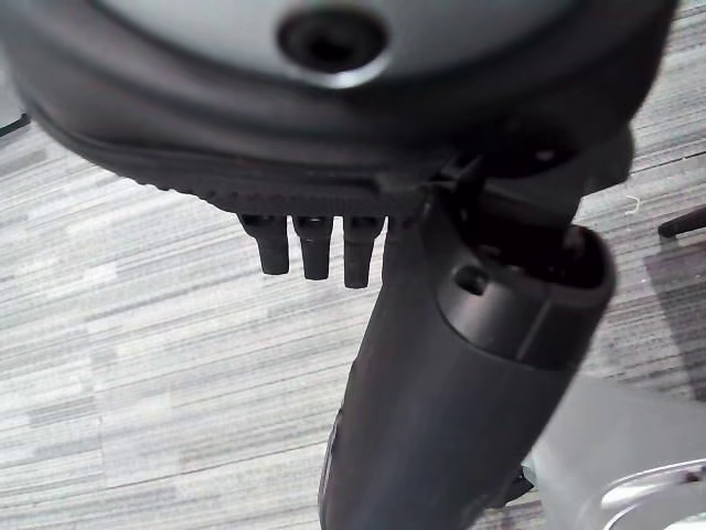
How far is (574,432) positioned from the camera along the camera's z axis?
256 millimetres

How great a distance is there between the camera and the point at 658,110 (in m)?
0.547

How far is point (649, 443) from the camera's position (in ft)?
0.709

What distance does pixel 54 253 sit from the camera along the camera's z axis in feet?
2.458

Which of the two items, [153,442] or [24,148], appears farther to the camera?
[24,148]

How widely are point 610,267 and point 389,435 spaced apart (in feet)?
0.208

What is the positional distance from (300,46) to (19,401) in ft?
3.385

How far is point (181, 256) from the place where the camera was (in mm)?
698

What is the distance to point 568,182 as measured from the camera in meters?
0.059

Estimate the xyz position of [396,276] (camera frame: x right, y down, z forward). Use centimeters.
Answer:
(1.1, 0.0, 8.1)

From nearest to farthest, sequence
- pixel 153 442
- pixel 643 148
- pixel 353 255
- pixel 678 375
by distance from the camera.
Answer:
pixel 353 255 → pixel 678 375 → pixel 643 148 → pixel 153 442

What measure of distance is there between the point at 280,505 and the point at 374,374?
2.139 ft

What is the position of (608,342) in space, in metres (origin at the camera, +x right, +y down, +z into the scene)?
(0.402, 0.103, 0.515)

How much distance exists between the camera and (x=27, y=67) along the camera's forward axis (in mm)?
47

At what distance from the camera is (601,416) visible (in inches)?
10.22

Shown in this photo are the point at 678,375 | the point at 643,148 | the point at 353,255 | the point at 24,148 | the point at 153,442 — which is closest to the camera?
the point at 353,255

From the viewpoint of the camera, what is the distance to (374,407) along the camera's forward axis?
93 mm

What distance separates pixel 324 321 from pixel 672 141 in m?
0.668

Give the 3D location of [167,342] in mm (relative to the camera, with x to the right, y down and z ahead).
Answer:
(-377, 135, 678)

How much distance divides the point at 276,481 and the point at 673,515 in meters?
0.592

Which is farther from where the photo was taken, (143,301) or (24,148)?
(24,148)

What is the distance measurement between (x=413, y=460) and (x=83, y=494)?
0.898 m

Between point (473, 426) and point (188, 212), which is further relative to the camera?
point (188, 212)
